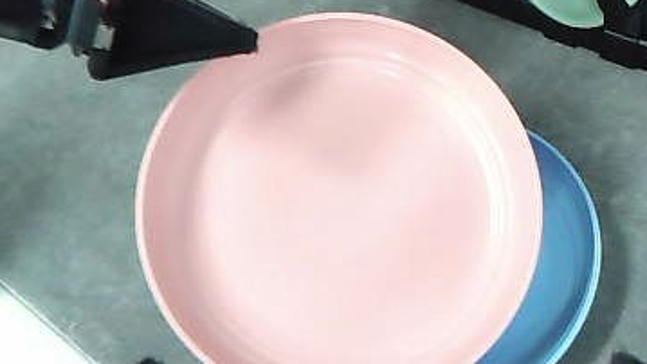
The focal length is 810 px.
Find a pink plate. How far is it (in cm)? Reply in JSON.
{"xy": [337, 201], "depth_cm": 42.3}
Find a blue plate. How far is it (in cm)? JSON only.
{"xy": [568, 273], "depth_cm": 44.0}
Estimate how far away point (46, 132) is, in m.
0.638
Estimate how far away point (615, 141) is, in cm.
49.3
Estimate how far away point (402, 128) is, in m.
0.431
